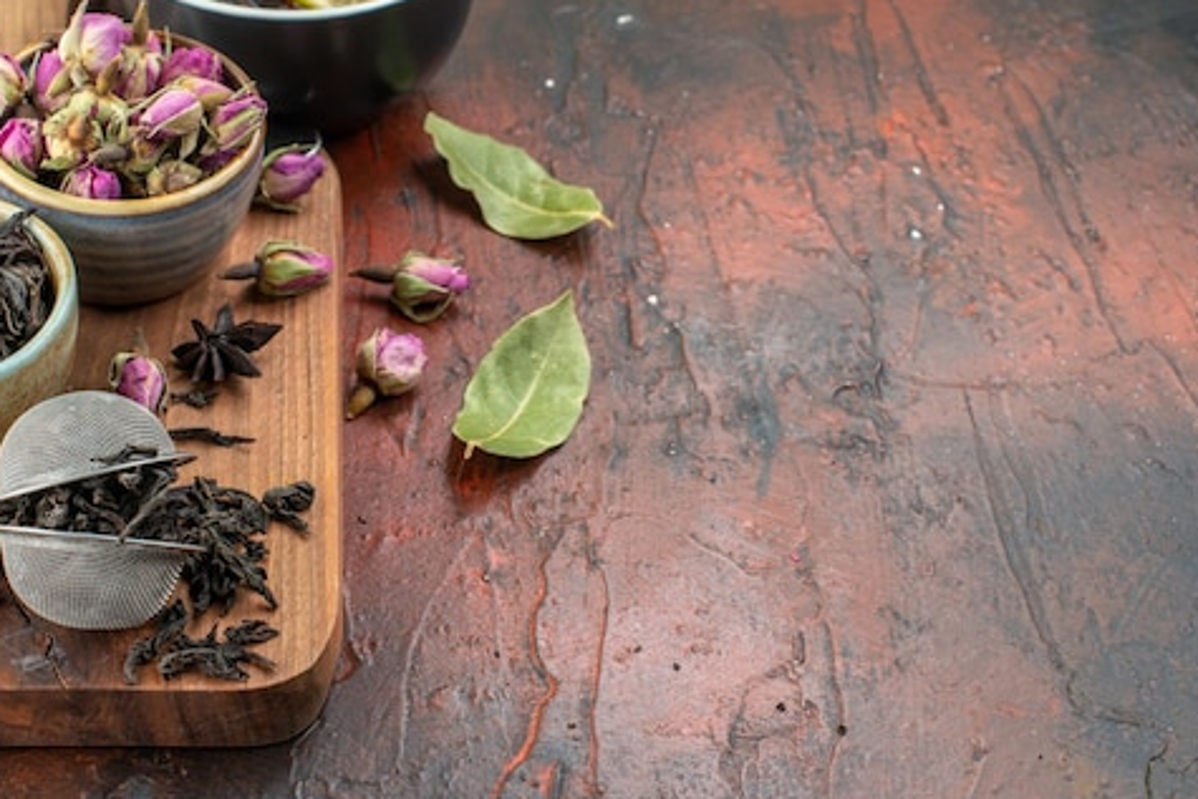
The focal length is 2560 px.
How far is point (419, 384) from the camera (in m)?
0.67
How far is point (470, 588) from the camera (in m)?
0.62
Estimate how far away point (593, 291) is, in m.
0.69
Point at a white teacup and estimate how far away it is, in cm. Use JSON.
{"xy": [324, 39], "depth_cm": 68.2}
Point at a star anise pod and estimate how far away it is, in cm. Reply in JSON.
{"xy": [223, 346], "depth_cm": 63.9}
